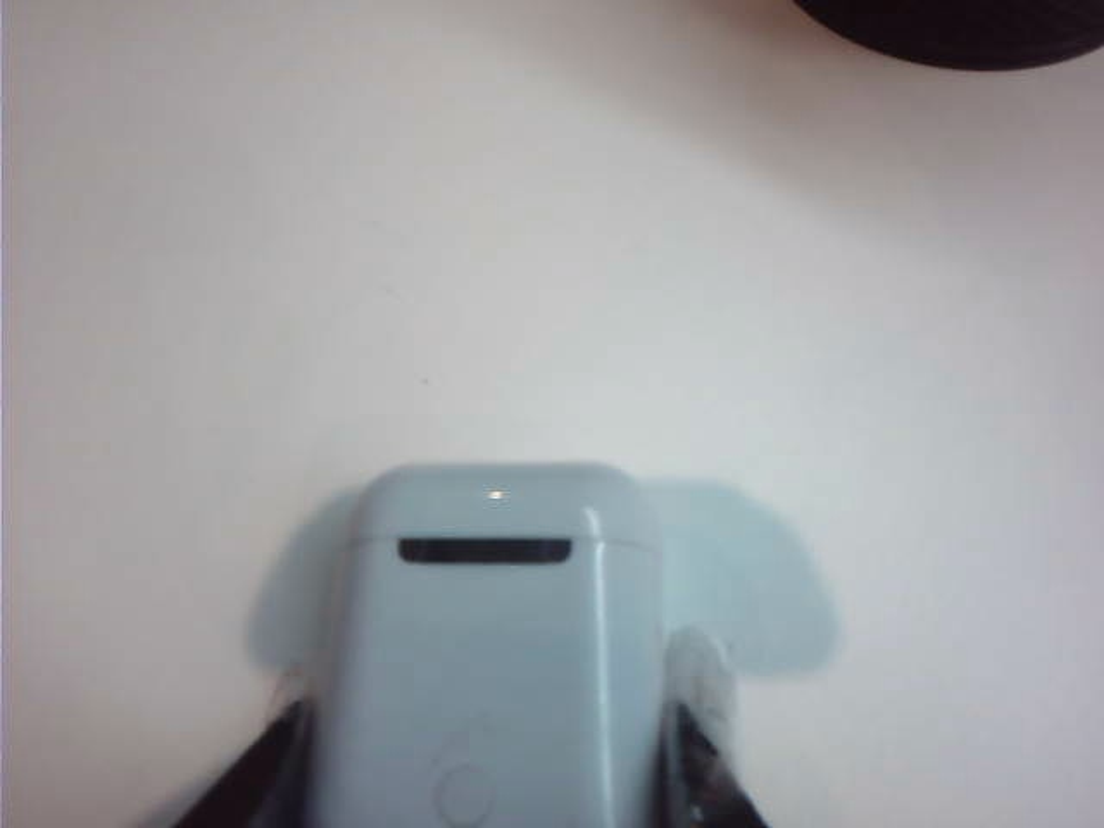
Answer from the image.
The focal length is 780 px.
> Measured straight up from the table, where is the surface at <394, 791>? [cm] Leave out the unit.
2.3
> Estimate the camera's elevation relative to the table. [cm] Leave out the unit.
11.4
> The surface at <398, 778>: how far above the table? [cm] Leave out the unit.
2.3
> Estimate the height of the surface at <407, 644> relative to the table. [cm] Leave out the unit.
2.2
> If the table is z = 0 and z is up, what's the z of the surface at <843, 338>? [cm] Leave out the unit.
0.0
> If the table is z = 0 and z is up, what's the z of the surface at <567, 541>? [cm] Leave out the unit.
2.2
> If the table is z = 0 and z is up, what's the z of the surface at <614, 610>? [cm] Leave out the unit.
2.2
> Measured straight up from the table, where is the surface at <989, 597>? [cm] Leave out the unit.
0.0
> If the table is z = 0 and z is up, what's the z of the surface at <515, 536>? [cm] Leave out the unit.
2.1
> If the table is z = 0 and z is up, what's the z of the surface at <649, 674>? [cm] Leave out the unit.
2.0
